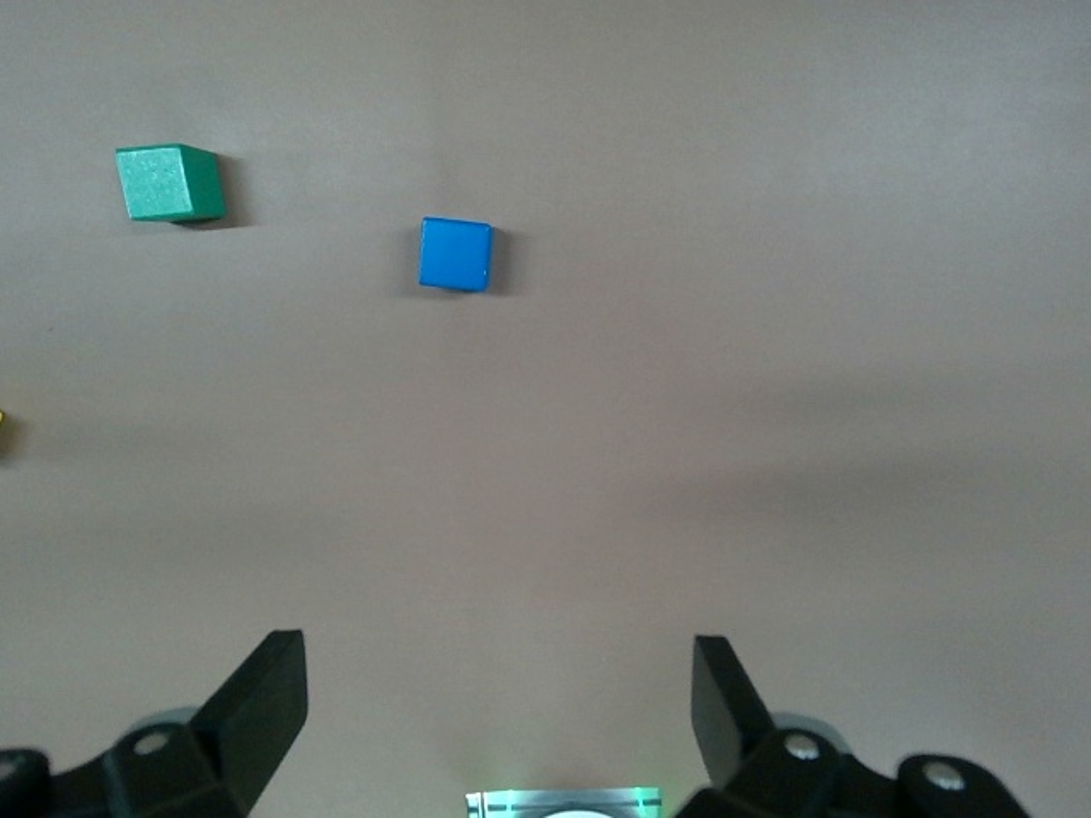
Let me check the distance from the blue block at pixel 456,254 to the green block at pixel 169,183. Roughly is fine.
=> 211 mm.
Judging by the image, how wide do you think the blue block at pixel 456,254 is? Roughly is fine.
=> 56 mm.
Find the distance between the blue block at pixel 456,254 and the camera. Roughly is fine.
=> 484 mm.
